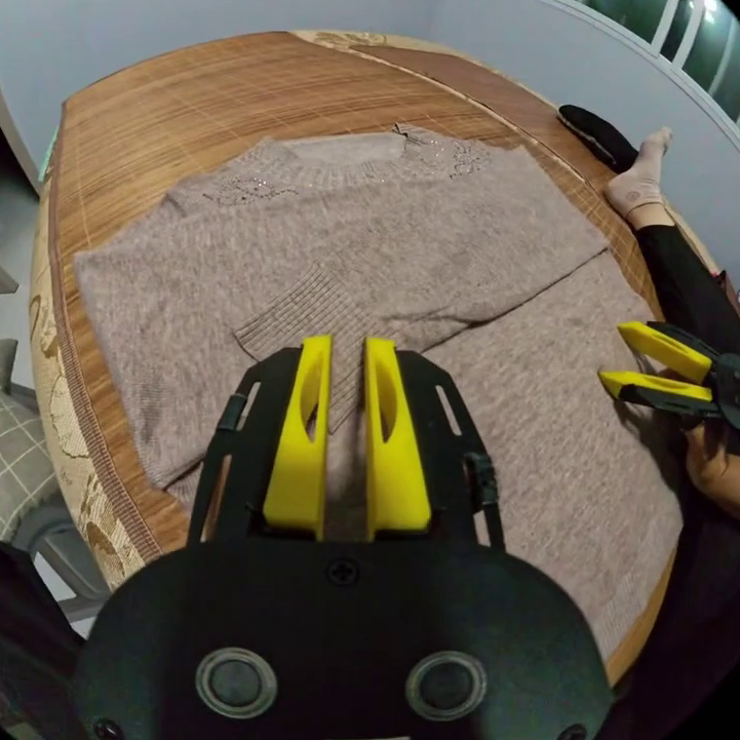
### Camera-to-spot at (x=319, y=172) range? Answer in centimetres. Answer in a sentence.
The distance between the lens and the spot at (x=319, y=172) is 28.2 cm.

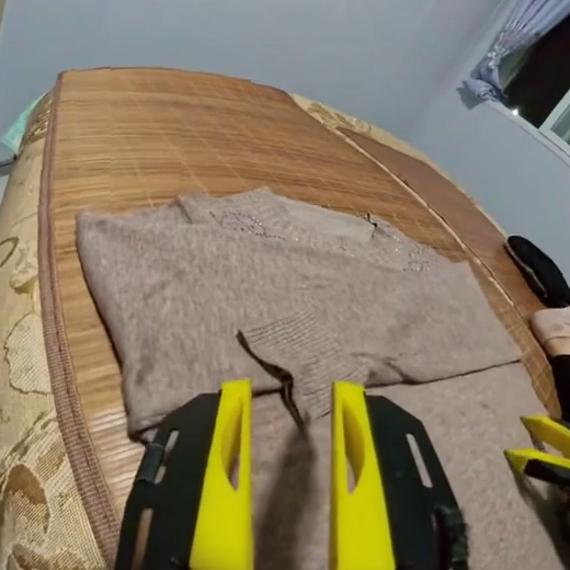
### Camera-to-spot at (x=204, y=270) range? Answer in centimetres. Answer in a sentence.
The distance between the lens and the spot at (x=204, y=270) is 29.0 cm.

